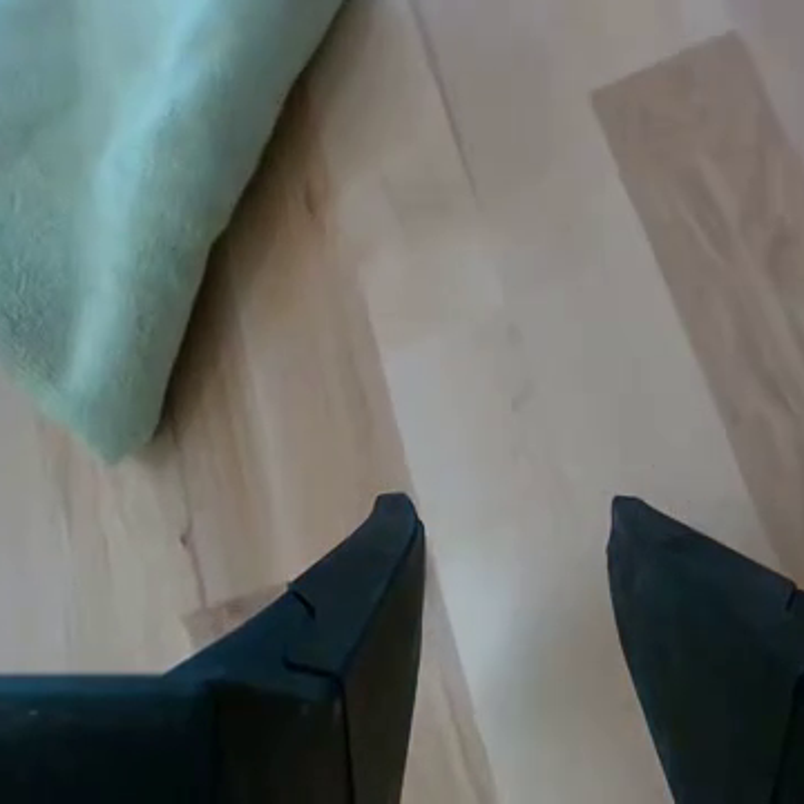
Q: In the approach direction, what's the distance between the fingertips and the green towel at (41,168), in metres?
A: 0.153
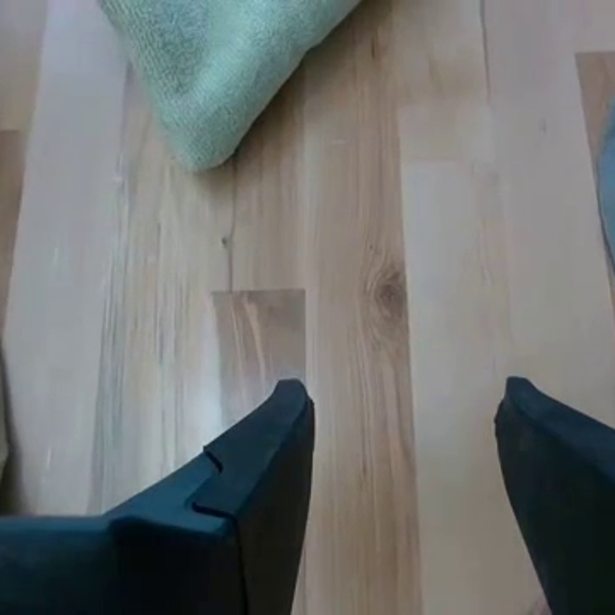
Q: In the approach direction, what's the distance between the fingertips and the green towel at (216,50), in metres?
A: 0.161
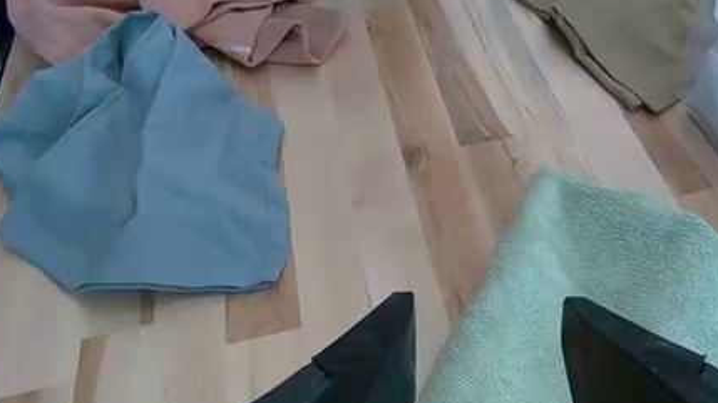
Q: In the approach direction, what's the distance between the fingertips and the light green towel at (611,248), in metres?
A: 0.187
